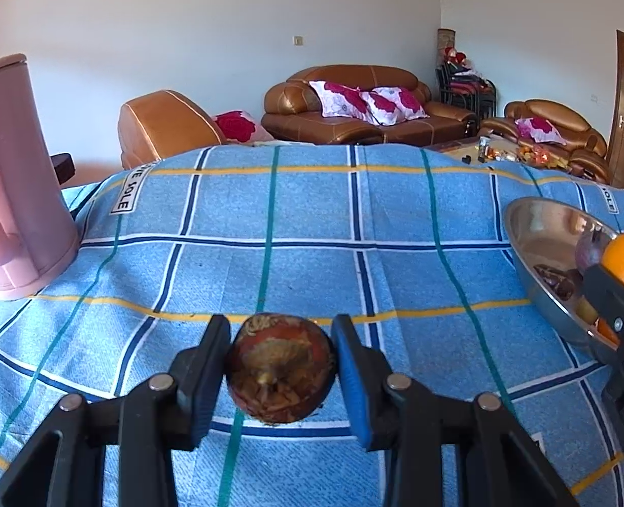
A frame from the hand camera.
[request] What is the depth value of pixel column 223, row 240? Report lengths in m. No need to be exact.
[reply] I'd say 0.27 m.
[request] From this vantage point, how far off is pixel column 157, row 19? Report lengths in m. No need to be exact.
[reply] The camera is 1.54 m from pixel column 157, row 19.
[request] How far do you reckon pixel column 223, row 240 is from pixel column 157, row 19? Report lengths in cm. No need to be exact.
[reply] 231 cm
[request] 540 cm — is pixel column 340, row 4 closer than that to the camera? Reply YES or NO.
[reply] YES
